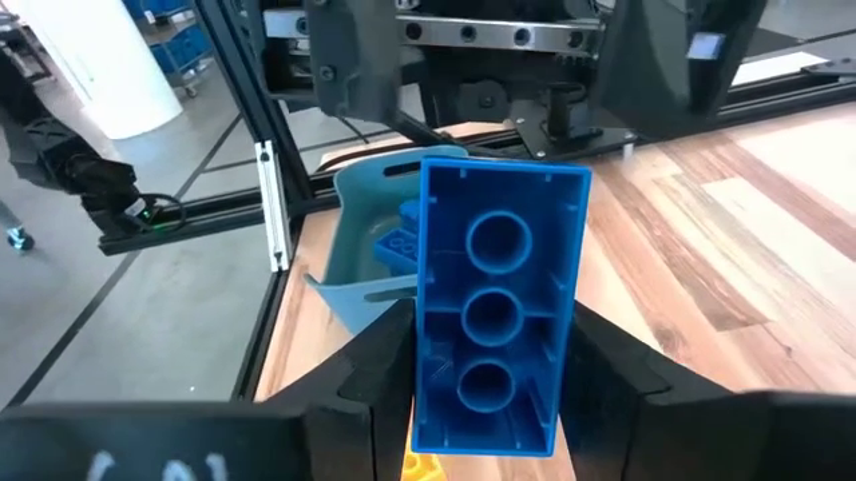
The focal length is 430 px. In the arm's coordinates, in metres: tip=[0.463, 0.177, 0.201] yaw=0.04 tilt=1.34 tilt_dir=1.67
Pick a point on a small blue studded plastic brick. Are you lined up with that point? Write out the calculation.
Small blue studded plastic brick: pixel (494, 321)
Where the gripper would land if lowered vertically: (475, 316)
Error right in the picture ≈ 0.005 m
Error up in the picture ≈ -0.009 m
Picture right, in the arm's axes = (cos(yaw), sin(yaw)) = (cos(0.04), sin(0.04)) = (0.999, 0.040)
Picture up, in the arm's axes = (-sin(yaw), cos(yaw)) = (-0.040, 0.999)
Move = error right * picture right + error up * picture up = 0.005 * (0.999, 0.040) + (-0.009) * (-0.040, 0.999) = (0.005, -0.009) m
New position = tip + move = (0.463, 0.177) + (0.005, -0.009) = (0.468, 0.168) m
Length of the move = sqrt(0.005^2 + (-0.009)^2) = 0.010 m
Lined up (within 0.02 m)? 0.010 < 0.02, so yes
